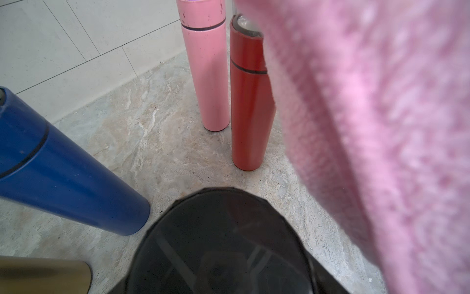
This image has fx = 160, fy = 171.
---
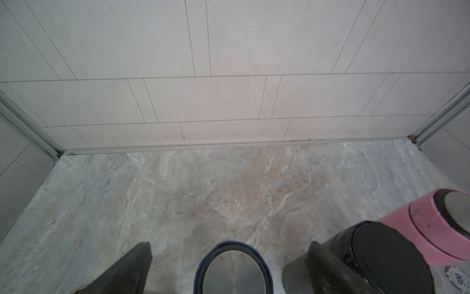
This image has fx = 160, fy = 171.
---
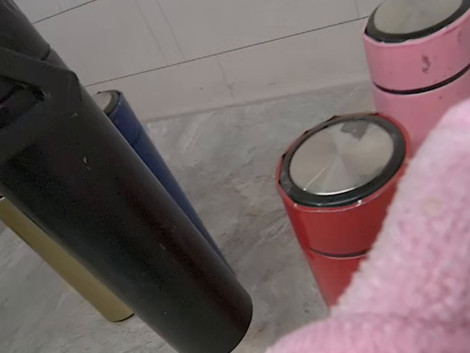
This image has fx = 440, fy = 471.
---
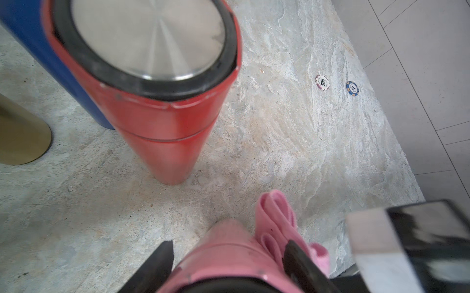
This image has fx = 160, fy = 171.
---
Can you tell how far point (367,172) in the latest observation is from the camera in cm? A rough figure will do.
38
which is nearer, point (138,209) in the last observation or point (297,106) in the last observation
point (138,209) in the last observation
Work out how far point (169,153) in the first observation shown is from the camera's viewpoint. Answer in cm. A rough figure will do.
35
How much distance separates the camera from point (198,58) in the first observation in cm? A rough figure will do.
25
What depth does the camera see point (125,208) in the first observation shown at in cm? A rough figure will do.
23
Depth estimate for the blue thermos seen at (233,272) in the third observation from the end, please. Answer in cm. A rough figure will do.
13
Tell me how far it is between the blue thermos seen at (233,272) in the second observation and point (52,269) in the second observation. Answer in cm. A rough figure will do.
41
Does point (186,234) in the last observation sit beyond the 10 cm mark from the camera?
yes
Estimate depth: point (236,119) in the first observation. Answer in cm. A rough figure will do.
23
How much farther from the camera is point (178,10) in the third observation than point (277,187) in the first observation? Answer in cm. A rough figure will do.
41
